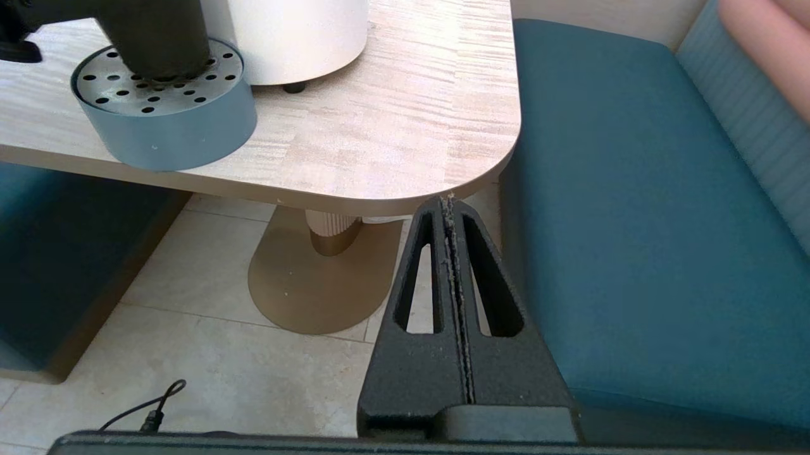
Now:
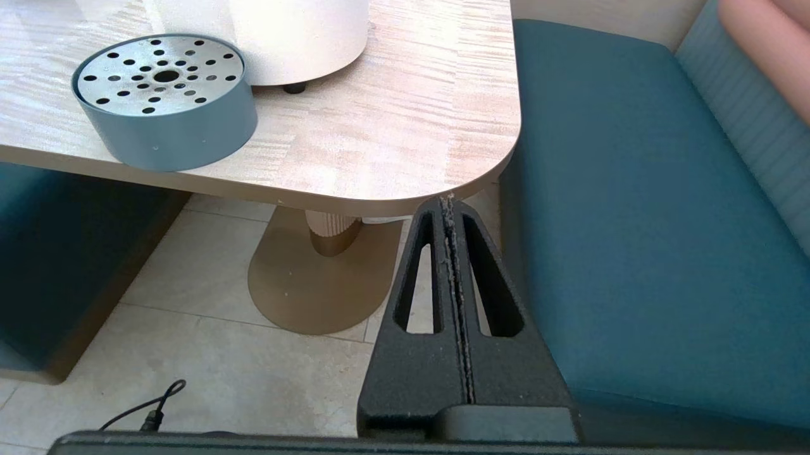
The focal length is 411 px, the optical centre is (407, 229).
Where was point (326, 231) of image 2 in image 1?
[326, 231]
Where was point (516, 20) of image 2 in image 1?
[516, 20]
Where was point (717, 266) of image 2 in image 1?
[718, 266]
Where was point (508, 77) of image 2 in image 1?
[508, 76]
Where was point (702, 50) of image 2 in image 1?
[702, 50]
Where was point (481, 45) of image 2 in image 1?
[481, 45]
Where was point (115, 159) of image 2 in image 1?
[114, 159]
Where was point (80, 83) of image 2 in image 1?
[79, 83]
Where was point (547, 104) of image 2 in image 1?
[548, 104]
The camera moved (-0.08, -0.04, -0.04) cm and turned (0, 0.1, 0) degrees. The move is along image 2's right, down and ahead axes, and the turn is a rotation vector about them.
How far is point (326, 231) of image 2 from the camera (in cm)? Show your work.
Match in image 1: (326, 231)
Lens distortion: small
Corrected for the turn = (326, 231) rotated by (0, -0.1, 0) degrees = (325, 231)
Shift in x = 325 - 326 = -1 px, too small to triangulate
Estimated depth ~ 106.7 cm
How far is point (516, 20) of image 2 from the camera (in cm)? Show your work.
Match in image 1: (516, 20)
Lens distortion: small
Corrected for the turn = (516, 20) rotated by (0, -0.1, 0) degrees = (515, 20)
Shift in x = 515 - 516 = -1 px, too small to triangulate
Estimated depth ~ 126.8 cm
